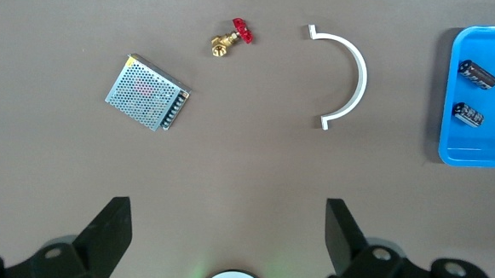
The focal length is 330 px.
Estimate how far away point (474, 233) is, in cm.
68.5
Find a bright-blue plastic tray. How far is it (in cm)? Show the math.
Location: (489, 145)
Edge pixels: (478, 26), (478, 166)
Size in the image = 166 − 26 = 140 px
Actual size ≈ 26.4 cm
Depth = focal length × actual size / size in the image = 330 × 26.4 / 140 = 62.2 cm
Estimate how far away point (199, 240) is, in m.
0.70
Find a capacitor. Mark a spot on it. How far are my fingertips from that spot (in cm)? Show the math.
Where the fingertips would meet: pixel (228, 216), depth ≈ 16.4 cm
Capacitor: pixel (469, 68), depth ≈ 59.6 cm
Forward = object depth − fingertip depth = 59.6 − 16.4 = 43.2 cm
Right of the fingertips ≈ 41.1 cm
Down from the fingertips ≈ -10.4 cm
Straight-line distance = √(forward² + right² + down²) = √(43.2² + 41.1² + (-10.4)²) = 60.5 cm
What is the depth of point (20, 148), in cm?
66.9
